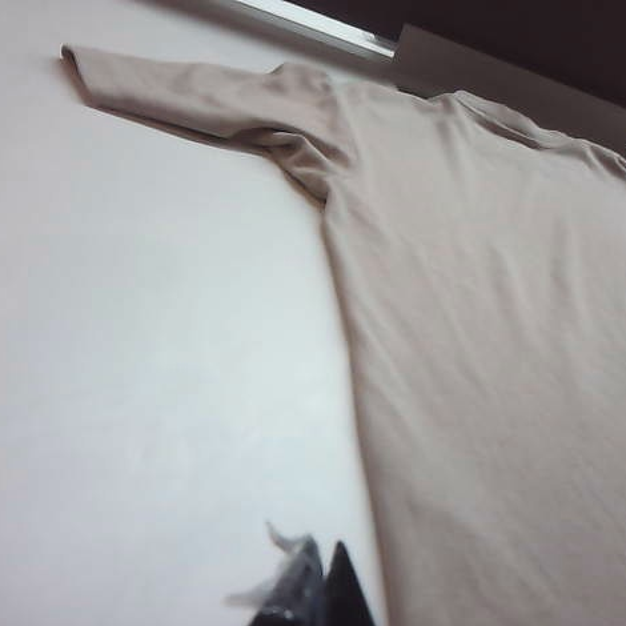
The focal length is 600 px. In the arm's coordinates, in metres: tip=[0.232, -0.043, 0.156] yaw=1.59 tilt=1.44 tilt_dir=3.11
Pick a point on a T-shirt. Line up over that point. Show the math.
T-shirt: at (572, 342)
Spot straight below the gripper: below the picture
Gap right in the picture ≈ 0.196 m
Gap up in the picture ≈ 0.281 m
Picture right, in the arm's axes = (cos(yaw), sin(yaw)) = (cos(1.59), sin(1.59)) = (-0.019, 1.000)
Picture up, in the arm's axes = (-sin(yaw), cos(yaw)) = (-1.000, -0.019)
Move = gap right * picture right + gap up * picture up = 0.196 * (-0.019, 1.000) + 0.281 * (-1.000, -0.019) = (-0.285, 0.191) m
Goal = tip + move = (0.232, -0.043) + (-0.285, 0.191) = (-0.053, 0.148) m
Length of the move = sqrt((-0.285)^2 + 0.191^2) = 0.343 m
Lined up before the move (within 0.02 m)? 0.343 >= 0.02, so no
